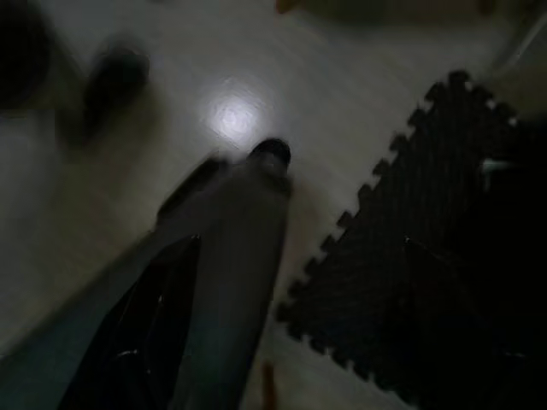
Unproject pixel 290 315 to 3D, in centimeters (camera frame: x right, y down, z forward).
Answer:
(2.9, 20.1, 60.8)

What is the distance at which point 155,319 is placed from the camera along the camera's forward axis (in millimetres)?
74

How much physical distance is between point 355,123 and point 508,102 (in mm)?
271

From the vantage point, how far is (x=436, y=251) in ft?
0.319

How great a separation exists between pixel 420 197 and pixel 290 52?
0.332 m

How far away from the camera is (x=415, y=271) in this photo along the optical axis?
0.103 meters

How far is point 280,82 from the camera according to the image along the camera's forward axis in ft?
1.885

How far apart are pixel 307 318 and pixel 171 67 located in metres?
0.483

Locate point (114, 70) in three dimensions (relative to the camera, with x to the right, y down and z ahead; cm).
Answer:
(-24.9, -20.6, 54.1)

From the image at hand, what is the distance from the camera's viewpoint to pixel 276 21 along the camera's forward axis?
22.05 inches

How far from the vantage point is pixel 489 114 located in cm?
59.7

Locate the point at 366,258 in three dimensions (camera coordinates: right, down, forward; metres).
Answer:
(0.162, 0.099, 0.604)

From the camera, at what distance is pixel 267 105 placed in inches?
22.69

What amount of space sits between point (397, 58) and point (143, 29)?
41.8 cm

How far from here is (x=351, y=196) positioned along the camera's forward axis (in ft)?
1.970

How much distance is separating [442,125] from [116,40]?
21.82 inches

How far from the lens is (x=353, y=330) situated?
0.618 meters

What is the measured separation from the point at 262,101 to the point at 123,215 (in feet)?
0.987
